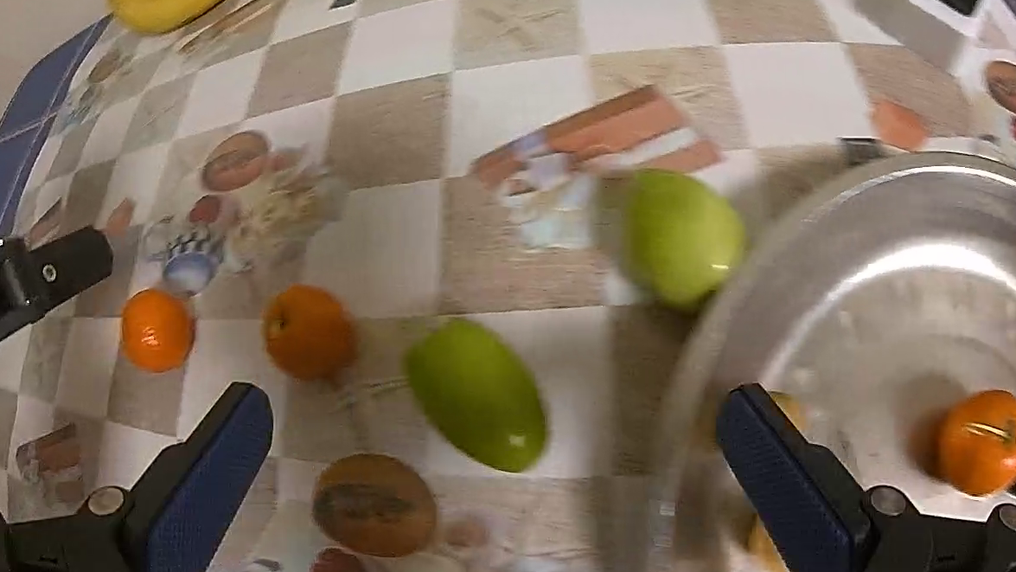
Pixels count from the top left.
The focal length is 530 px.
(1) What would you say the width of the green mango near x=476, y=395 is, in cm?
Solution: I'd say 3.5 centimeters.
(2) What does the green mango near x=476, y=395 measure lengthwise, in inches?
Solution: I'd guess 2.1 inches.
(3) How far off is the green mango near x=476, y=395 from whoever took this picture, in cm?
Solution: Estimated at 15.3 centimeters.
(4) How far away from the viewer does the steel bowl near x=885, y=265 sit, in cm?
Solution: I'd estimate 15.7 centimeters.
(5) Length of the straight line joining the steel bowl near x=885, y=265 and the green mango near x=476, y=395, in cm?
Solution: Straight line: 15.5 centimeters.
